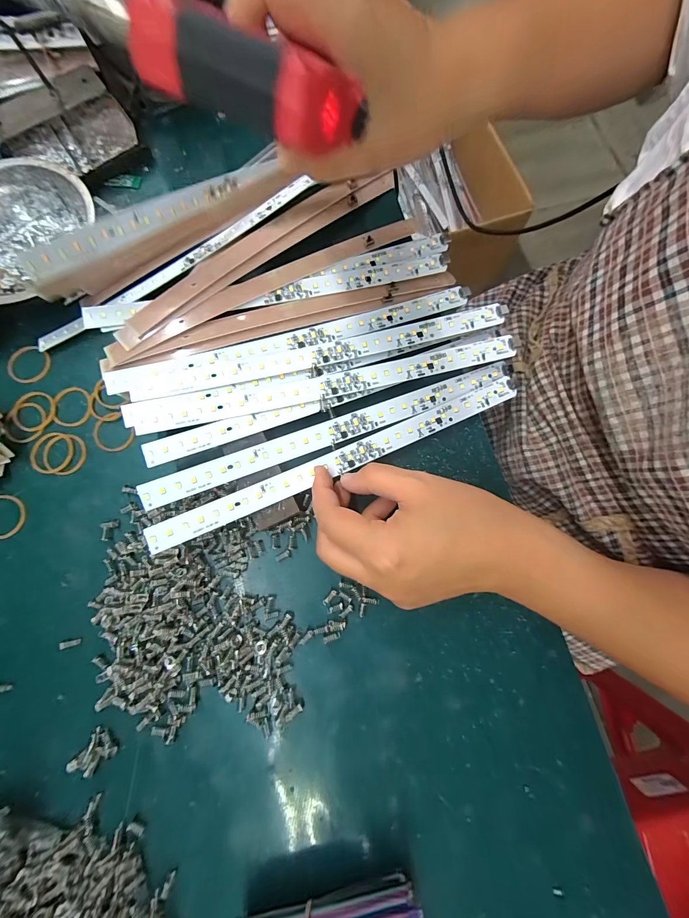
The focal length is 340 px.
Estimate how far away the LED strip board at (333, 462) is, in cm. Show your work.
Edges: (146, 544), (511, 385)
Actual span ≈ 28.9 cm
Apparent span = √((511 - 146)² + (544 - 385)²) = 398 px
Distance from the camera = focal length × actual span / apparent span = 340 × 28.9 / 398 = 24.7 cm
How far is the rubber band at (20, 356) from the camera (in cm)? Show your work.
Edges: (6, 365), (51, 365)
Actual span ≈ 3.6 cm
Apparent span = 51 - 6 = 45 px
Distance from the camera = focal length × actual span / apparent span = 340 × 3.6 / 45 = 27.2 cm
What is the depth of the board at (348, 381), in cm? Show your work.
Edges: (134, 429), (512, 348)
Actual span ≈ 28.7 cm
Apparent span = √((512 - 134)² + (429 - 348)²) = 387 px
Distance from the camera = focal length × actual span / apparent span = 340 × 28.7 / 387 = 25.2 cm
